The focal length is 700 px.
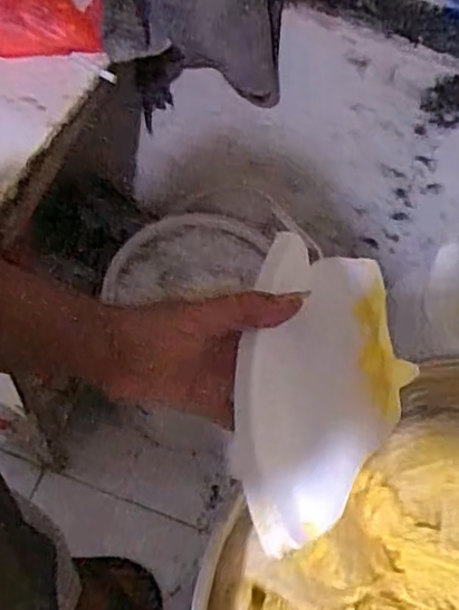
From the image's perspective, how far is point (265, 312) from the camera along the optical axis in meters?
0.372

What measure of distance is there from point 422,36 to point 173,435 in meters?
0.801

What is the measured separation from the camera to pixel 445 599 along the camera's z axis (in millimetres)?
663

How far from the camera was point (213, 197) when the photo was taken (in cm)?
111.7

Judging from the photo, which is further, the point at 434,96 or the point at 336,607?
the point at 434,96

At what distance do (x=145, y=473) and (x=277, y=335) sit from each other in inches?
38.51

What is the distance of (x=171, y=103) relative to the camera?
99.7cm

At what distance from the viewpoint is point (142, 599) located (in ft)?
3.882

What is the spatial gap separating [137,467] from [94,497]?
97 millimetres

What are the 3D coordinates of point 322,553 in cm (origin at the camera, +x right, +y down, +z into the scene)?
(8.6, 23.2, 63.9)

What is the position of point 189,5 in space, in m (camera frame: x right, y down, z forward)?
(-0.047, -0.345, 0.822)

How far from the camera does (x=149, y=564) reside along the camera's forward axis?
1.189m

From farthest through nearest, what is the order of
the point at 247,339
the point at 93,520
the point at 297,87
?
1. the point at 93,520
2. the point at 297,87
3. the point at 247,339

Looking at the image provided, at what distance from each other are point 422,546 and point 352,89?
53.6 cm

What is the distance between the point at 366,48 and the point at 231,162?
0.286 m

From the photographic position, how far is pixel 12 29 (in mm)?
809

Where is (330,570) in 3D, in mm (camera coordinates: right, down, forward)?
(93, 246, 634)

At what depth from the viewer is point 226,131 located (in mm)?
1007

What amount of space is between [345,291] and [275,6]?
1.886 feet

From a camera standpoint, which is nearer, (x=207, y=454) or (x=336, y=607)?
(x=336, y=607)

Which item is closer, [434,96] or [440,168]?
[434,96]

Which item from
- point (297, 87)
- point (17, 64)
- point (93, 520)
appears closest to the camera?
point (17, 64)

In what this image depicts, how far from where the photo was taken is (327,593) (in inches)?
24.61
